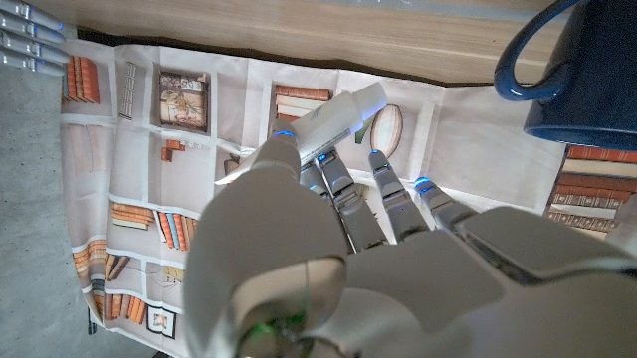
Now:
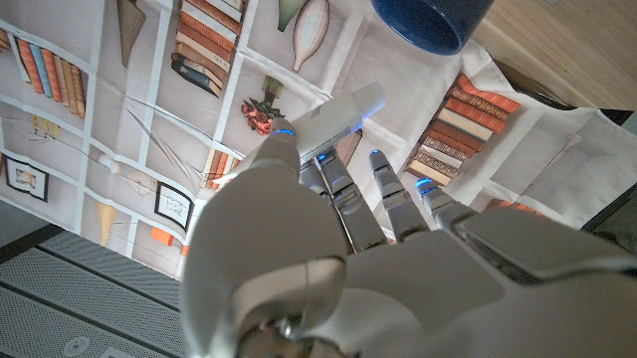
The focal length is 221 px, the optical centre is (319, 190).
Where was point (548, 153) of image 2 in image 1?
out of view
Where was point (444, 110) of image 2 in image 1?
[567, 161]
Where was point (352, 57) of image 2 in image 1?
[433, 141]
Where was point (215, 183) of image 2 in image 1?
hidden
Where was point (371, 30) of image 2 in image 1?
[448, 114]
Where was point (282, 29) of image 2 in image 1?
[359, 141]
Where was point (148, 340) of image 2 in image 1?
out of view
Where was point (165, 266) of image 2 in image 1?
out of view
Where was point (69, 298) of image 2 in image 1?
out of view
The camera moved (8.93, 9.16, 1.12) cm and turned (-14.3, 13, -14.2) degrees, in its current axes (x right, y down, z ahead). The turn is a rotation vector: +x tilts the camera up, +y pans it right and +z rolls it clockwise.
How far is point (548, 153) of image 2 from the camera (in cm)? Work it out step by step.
Match in image 1: out of view, so can't triangulate
Estimated depth ≈ 44.6 cm
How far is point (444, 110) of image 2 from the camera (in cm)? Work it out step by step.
Match in image 1: (567, 161)
Lens distortion: small, but non-square pixels can throw off triangulation
Estimated depth ≈ 43.8 cm
